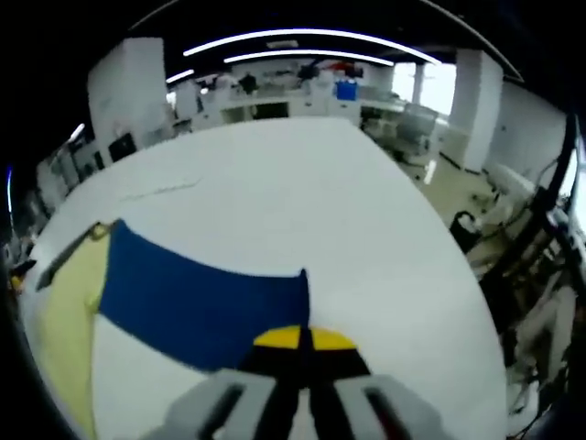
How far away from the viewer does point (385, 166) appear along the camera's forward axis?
1.257 feet

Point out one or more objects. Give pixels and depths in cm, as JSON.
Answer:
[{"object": "blue sleeve", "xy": [197, 299], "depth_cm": 16.9}]

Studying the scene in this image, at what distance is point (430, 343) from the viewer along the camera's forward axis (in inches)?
5.18

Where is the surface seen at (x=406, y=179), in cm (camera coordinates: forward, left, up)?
(34.4, -21.5, 11.8)

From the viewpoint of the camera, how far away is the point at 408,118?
1673mm

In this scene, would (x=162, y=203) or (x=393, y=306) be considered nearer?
(x=393, y=306)

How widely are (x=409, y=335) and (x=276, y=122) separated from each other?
2.757 feet

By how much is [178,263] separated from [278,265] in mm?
128

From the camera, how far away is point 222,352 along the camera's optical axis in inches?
5.24

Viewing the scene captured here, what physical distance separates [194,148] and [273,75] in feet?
17.475

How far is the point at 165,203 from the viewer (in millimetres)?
306

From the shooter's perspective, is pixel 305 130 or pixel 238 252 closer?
pixel 238 252

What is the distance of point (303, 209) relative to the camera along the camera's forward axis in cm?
27.2

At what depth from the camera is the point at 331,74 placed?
1.599 m

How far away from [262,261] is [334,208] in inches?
5.13

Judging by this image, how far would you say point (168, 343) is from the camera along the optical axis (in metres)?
0.132

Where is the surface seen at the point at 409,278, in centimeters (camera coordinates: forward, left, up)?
(18.6, -11.9, -4.6)
